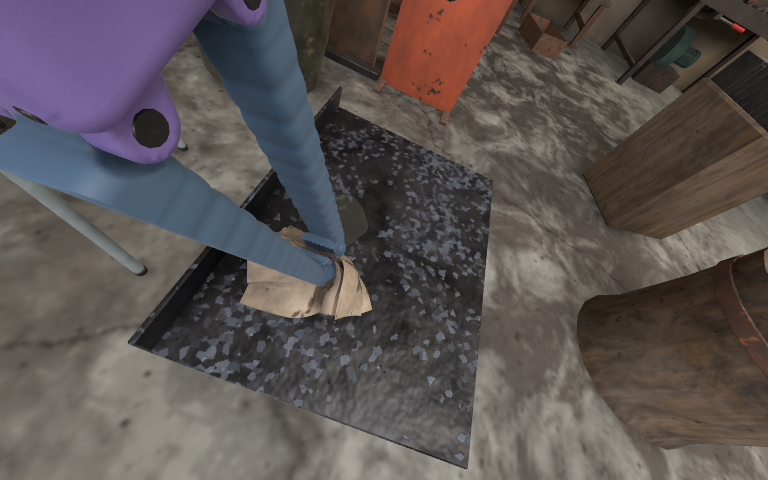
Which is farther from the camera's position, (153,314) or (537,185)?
(537,185)

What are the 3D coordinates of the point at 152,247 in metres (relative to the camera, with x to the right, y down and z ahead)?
(-0.633, 0.021, 0.750)

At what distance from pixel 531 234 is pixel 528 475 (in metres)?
0.877

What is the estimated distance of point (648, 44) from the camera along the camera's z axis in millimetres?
3276

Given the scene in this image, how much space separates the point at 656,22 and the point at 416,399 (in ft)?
16.134

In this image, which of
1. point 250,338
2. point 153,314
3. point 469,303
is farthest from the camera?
point 469,303

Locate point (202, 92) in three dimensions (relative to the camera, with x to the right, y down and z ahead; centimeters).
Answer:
(-71.7, -58.3, 108.4)

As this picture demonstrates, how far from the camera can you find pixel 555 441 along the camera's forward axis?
0.812 meters

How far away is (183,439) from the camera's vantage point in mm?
582

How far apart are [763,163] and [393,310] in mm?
1660

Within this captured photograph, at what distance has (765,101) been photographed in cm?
101.0

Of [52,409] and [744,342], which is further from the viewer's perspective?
[744,342]

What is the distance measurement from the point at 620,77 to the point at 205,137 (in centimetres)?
379.1

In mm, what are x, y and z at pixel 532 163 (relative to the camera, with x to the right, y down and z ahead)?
(841, -433, 1555)

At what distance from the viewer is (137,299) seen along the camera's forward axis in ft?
2.234

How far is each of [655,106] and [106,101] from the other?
420.1cm

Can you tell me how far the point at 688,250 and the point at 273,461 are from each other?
7.456ft

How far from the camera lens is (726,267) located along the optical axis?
0.758m

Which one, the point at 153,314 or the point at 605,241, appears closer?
the point at 153,314

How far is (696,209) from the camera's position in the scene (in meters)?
1.311

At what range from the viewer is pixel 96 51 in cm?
4.6

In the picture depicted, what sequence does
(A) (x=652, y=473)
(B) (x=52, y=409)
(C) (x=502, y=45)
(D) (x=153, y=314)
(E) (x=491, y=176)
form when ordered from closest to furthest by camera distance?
1. (D) (x=153, y=314)
2. (B) (x=52, y=409)
3. (A) (x=652, y=473)
4. (E) (x=491, y=176)
5. (C) (x=502, y=45)

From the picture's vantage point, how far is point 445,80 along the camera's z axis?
1.415 meters
